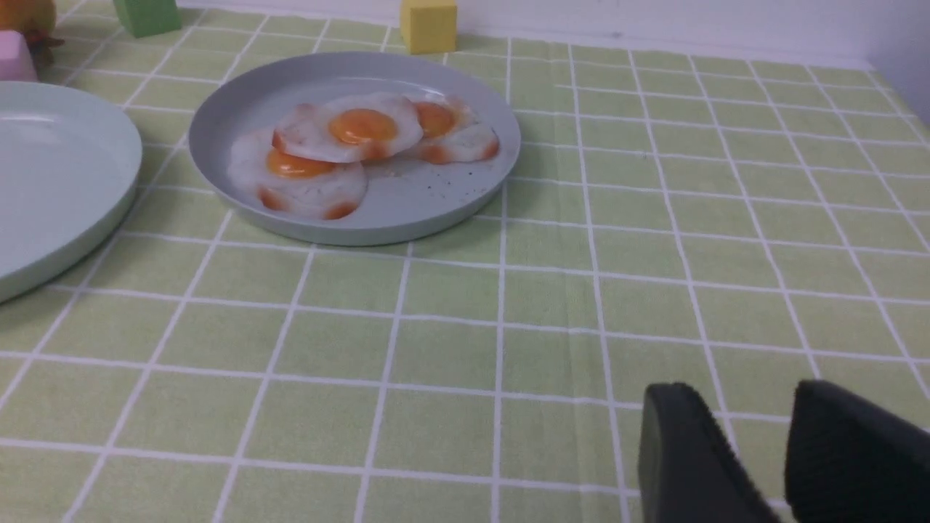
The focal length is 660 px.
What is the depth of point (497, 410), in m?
0.269
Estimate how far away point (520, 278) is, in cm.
32.8
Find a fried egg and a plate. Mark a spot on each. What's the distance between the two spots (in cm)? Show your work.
Fried egg: pixel (314, 189), depth ≈ 35.5 cm
Plate: pixel (424, 197), depth ≈ 36.6 cm
Offset across the image ≈ 5.8 cm
Depth offset = 36.6 − 35.5 = 1.1 cm
Distance = √(offset across the image² + depth offset²) = √(5.8² + 1.1²) = 5.9 cm
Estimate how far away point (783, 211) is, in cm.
38.7
